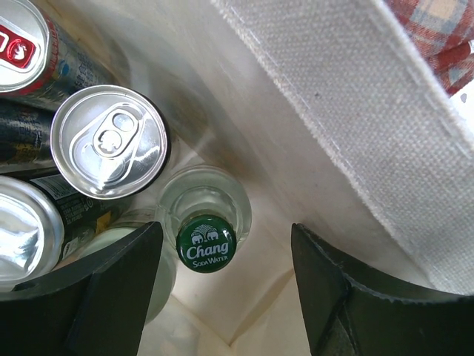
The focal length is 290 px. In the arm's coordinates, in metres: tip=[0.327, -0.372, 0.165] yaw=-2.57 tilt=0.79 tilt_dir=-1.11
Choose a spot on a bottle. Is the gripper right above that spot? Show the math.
Bottle: at (204, 209)
Spot straight below the gripper: (225, 228)
Offset right in the image ≈ -0.011 m
Offset up in the image ≈ 0.011 m
Image right, in the arm's axes = (cos(yaw), sin(yaw)) = (cos(-2.57), sin(-2.57)) = (-0.841, -0.541)
Image up, in the arm's axes = (-sin(yaw), cos(yaw)) = (0.541, -0.841)
Move = offset right × image right + offset up × image up = -0.011 × (-0.841, -0.541) + 0.011 × (0.541, -0.841) = (0.015, -0.003) m
Goal = tip + move = (0.327, -0.372) + (0.015, -0.003) = (0.342, -0.375) m
Length of the move = √(0.015² + (-0.003)²) = 0.015 m
Lined up (within 0.02 m)? 0.015 < 0.02, so yes
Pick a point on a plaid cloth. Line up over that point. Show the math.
Plaid cloth: at (438, 26)
Spot straight below the gripper: (225, 228)
Offset right in the image ≈ 0.216 m
Offset up in the image ≈ 0.168 m
Image right, in the arm's axes = (cos(yaw), sin(yaw)) = (cos(-2.57), sin(-2.57)) = (-0.841, -0.541)
Image up, in the arm's axes = (-sin(yaw), cos(yaw)) = (0.541, -0.841)
Move = offset right × image right + offset up × image up = 0.216 × (-0.841, -0.541) + 0.168 × (0.541, -0.841) = (-0.091, -0.258) m
Goal = tip + move = (0.327, -0.372) + (-0.091, -0.258) = (0.236, -0.630) m
Length of the move = √((-0.091)² + (-0.258)²) = 0.274 m
Lined up before the move (within 0.02 m)? 0.274 ≥ 0.02, so no
